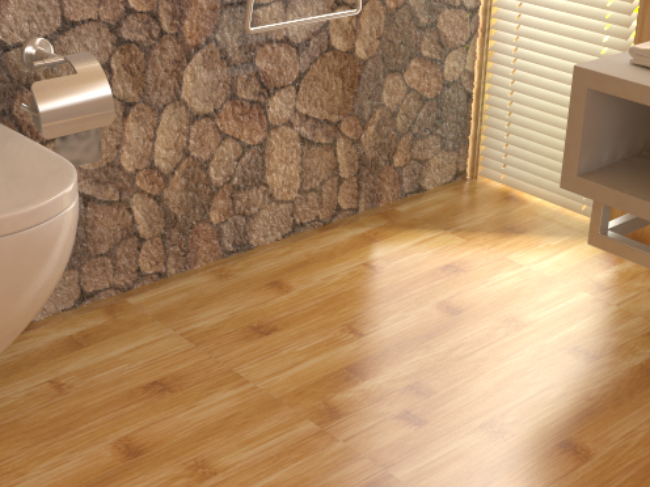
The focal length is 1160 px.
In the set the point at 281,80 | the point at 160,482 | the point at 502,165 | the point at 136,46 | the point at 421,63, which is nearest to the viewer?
the point at 160,482

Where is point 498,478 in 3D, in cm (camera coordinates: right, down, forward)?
(30, 41, 201)

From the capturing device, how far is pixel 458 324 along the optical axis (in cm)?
251

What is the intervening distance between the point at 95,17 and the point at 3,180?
0.57 meters

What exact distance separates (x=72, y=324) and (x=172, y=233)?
0.30m

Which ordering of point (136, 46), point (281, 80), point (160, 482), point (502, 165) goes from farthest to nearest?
point (502, 165), point (281, 80), point (136, 46), point (160, 482)

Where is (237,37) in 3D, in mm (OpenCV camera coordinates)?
(-190, -452, 2543)

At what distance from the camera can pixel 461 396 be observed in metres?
2.25

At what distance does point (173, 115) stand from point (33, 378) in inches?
24.9

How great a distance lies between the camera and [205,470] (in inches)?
79.2

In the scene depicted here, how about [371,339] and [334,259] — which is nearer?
[371,339]

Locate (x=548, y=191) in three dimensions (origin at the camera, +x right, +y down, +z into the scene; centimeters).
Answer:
(60, -14, 312)

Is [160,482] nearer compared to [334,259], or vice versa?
[160,482]

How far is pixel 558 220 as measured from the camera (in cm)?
304

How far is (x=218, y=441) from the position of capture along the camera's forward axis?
6.86 feet

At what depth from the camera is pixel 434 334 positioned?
2.47m

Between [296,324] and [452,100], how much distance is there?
92cm

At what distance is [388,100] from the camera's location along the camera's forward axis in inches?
115

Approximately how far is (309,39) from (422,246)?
22.9 inches

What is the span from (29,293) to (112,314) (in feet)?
2.22

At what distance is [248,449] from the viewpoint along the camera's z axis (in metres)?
2.07

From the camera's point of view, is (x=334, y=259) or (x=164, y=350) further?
(x=334, y=259)

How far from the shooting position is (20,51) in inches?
86.9
